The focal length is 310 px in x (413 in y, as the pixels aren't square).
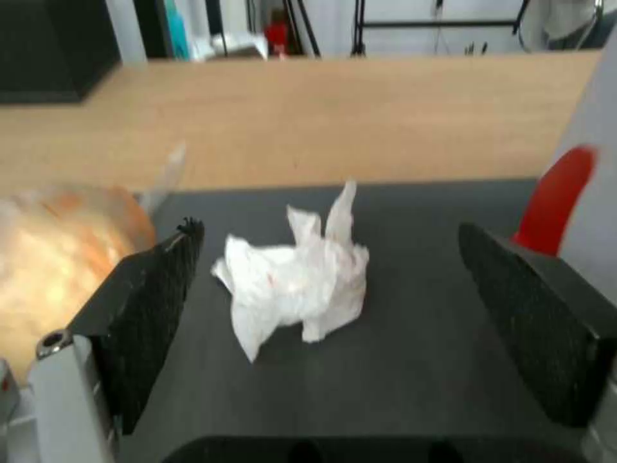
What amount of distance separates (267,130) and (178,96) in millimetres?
138

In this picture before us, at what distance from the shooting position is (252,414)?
0.159 metres

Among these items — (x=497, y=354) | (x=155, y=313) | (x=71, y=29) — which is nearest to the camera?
(x=155, y=313)

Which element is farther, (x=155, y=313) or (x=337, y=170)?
(x=337, y=170)

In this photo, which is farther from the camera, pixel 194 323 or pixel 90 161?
pixel 90 161

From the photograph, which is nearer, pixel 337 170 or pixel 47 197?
pixel 47 197

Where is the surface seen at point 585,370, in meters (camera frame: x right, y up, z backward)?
(0.063, -0.024, -0.071)

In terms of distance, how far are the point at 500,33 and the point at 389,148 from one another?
9.829 feet

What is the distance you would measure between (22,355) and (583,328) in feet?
0.715

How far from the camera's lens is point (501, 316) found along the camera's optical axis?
0.332 ft

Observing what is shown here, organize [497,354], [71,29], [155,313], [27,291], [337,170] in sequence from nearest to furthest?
1. [155,313]
2. [27,291]
3. [497,354]
4. [337,170]
5. [71,29]

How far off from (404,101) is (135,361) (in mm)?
383

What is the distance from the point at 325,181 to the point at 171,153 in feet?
0.522

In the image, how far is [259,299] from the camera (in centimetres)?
17.9

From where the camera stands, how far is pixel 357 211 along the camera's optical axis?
25.7cm

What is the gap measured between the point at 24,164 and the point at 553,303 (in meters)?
0.407

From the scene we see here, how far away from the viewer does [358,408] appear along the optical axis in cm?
16.2

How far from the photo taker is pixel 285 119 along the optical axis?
0.361 meters

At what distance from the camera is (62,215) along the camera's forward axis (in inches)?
6.37

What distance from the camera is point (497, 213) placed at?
25.9cm

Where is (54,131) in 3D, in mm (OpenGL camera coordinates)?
(-278, 80, -339)

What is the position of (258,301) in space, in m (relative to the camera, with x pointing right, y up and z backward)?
(-0.030, -0.031, -0.178)

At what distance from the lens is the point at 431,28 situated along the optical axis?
2.631m
